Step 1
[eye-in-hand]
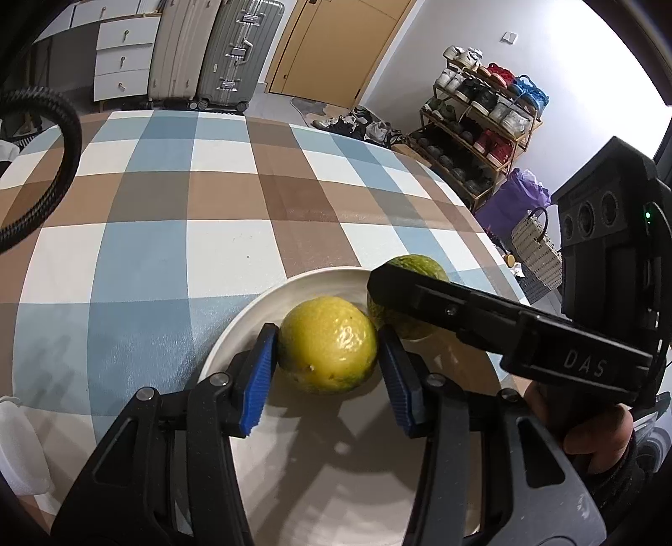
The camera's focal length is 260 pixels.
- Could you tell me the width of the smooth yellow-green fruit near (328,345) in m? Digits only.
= 0.042
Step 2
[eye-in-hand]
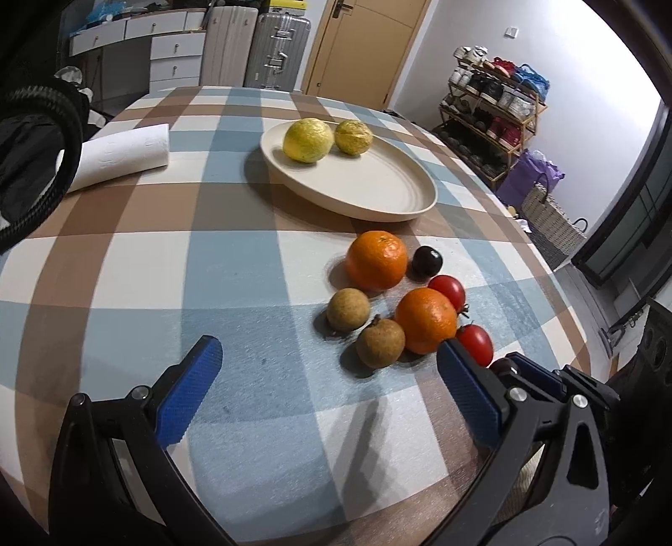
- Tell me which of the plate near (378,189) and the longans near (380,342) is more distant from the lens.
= plate
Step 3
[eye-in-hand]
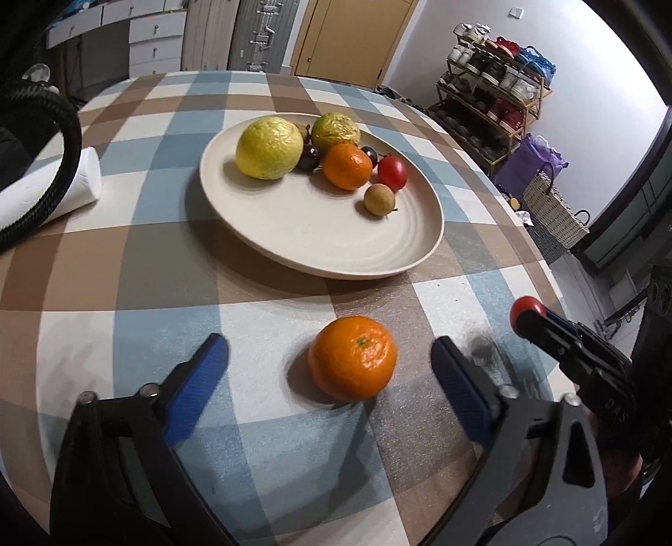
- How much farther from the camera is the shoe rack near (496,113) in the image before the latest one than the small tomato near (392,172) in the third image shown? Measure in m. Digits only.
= 0.989
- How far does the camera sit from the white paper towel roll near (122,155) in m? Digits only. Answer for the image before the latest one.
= 0.163
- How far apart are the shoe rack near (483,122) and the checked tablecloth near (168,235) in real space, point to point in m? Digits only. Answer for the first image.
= 1.661
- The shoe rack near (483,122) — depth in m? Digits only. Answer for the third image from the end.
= 1.166
